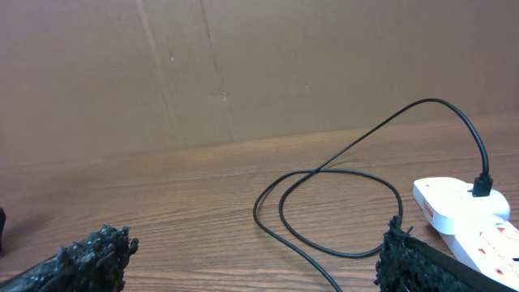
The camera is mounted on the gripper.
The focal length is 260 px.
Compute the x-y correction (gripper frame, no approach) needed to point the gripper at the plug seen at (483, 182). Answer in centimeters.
22.9 centimeters right / 7.3 centimeters down

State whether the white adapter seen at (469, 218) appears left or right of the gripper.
right

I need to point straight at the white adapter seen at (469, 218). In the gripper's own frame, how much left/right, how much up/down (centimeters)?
21.4 centimeters right / 10.6 centimeters down

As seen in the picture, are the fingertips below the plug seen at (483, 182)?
yes

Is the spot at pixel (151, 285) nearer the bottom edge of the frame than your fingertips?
yes

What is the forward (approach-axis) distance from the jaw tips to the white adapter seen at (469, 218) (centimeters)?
13.9 centimeters

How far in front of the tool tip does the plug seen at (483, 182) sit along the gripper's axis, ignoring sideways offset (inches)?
6.1 inches

